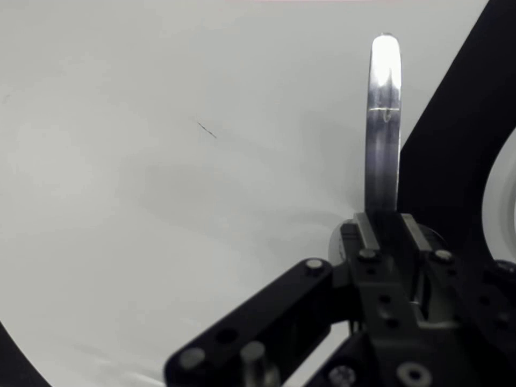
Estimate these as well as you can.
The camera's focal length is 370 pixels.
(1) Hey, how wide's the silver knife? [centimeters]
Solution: 1.5 cm.
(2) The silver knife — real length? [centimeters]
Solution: 7.7 cm.
